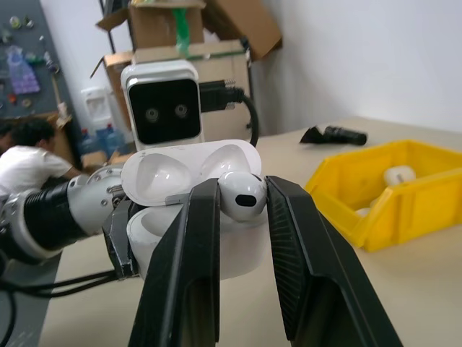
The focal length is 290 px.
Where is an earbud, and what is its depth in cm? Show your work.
Position in the image: (242, 189)
Endpoints: (242, 172), (242, 221)
Size in the image = 221 - 172 = 49 px
Real size ≈ 1.7 cm
Distance = focal length * real size / size in the image = 290 * 1.7 / 49 = 10.1 cm
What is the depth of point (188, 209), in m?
0.073
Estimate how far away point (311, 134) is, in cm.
71.5
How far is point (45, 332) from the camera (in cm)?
26.4
